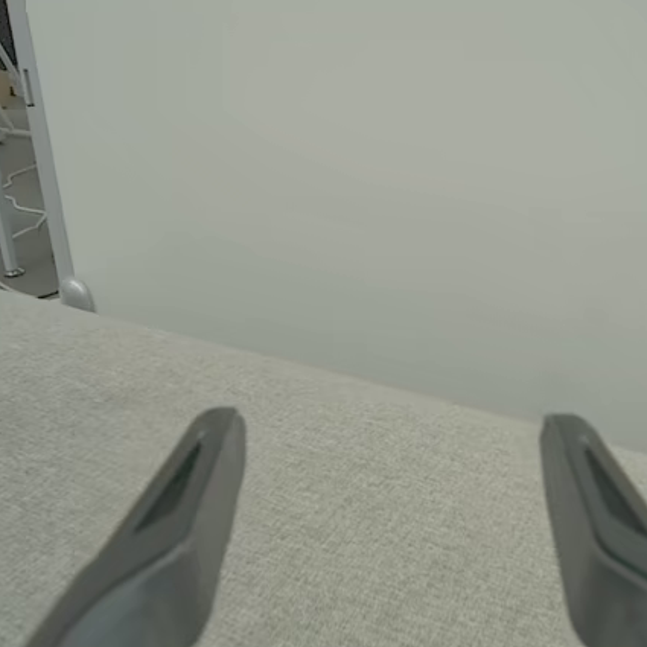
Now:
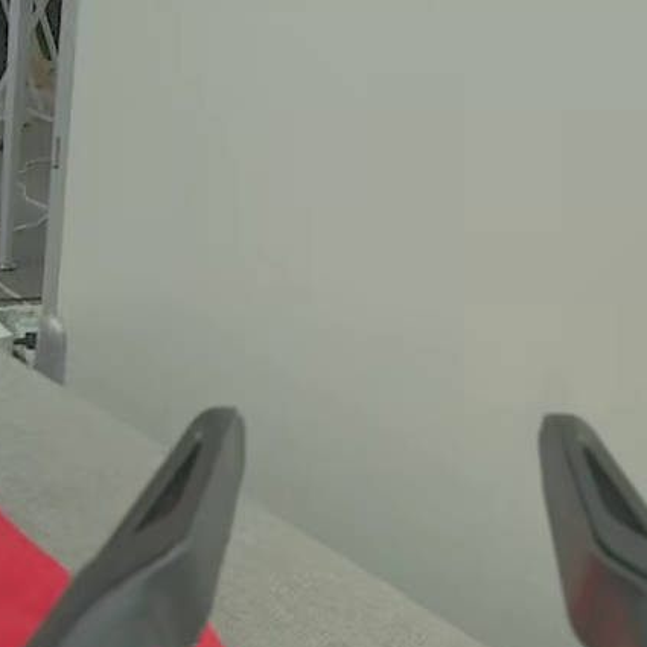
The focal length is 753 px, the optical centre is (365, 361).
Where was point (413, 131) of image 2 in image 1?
out of view
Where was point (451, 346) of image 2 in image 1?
[535, 152]
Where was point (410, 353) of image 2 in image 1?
[486, 178]
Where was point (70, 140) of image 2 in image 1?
[39, 69]
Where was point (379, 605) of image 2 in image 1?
hidden
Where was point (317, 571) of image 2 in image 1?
[461, 419]
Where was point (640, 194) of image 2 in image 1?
out of view
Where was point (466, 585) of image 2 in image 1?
[611, 434]
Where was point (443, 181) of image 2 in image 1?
out of view
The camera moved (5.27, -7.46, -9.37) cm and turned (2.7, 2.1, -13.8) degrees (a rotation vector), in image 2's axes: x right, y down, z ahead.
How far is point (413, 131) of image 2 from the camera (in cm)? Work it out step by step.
Same point in image 1: out of view, so can't triangulate
Depth ≈ 57.3 cm
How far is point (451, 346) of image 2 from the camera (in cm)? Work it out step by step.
Same point in image 1: (535, 152)
Lens distortion: small
With the camera's turn undone = (535, 152) rotated by (-2.7, -2.1, 13.8) degrees = (545, 233)
Parallax in y = 233 - 346 = -113 px
Pixels from centre = 233 - 361 = -128 px
Depth = (focal length × move down - pixels from centre × move ahead) / parallax = (753 × (-7.46) - (-128) × (-9.37)) / (-113) = (-5617.38 - 1199.36) / (-113) = -6816.74 / (-113) = 60.3 cm
